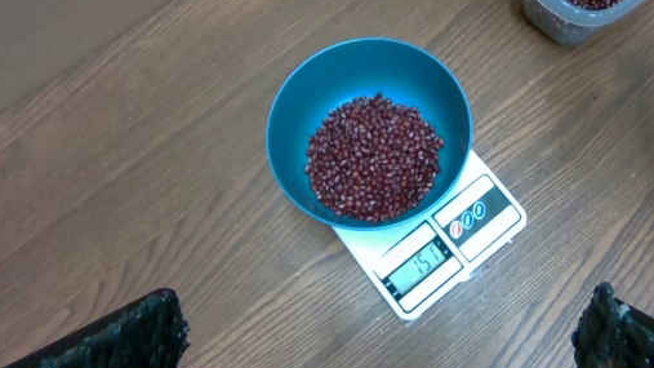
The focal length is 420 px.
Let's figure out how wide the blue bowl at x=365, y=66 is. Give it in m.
Around 0.167 metres across.
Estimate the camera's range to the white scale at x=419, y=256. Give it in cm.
The depth is 38.7 centimetres.
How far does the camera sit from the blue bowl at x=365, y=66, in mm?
Somewhere near 390 millimetres.
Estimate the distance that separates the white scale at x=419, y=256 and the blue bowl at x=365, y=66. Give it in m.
I'd say 0.183 metres.
